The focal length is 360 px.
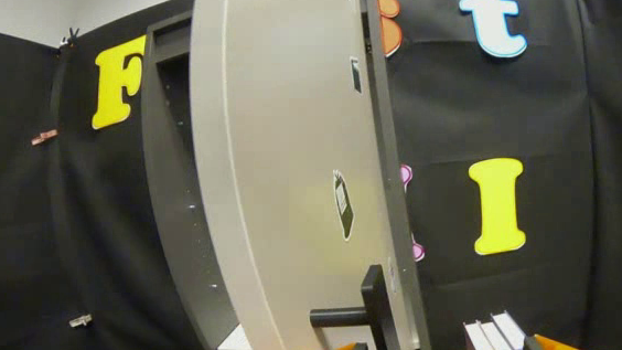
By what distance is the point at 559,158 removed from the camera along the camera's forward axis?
0.839m

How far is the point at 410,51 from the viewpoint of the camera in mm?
923

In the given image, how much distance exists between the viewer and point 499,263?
90.5 centimetres

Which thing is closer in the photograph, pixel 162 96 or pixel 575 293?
pixel 162 96

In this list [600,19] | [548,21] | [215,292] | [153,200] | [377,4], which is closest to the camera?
[377,4]

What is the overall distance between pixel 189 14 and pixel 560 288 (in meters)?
1.235

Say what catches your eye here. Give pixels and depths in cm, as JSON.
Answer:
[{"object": "dark shoe cabinet", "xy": [171, 200], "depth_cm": 55.1}]

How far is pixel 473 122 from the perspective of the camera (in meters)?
0.897

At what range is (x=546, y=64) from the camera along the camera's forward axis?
0.833m

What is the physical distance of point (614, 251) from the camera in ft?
2.400

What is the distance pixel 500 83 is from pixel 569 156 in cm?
32.0

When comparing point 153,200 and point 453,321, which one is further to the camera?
point 453,321

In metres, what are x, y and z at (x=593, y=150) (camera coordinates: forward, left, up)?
(0.803, -0.797, 0.095)

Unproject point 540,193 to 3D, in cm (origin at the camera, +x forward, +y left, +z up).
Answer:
(86.1, -63.6, -5.7)

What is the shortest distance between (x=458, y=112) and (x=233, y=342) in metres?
0.830

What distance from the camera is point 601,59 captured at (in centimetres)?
73.3

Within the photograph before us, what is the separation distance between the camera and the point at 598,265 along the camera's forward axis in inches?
31.34
